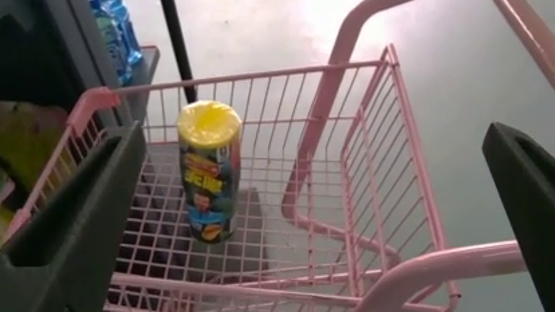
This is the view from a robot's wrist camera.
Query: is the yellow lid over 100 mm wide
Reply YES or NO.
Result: NO
